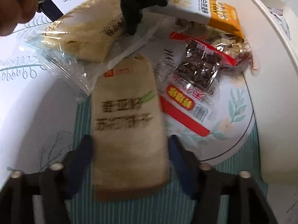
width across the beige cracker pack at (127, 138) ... 61 mm.
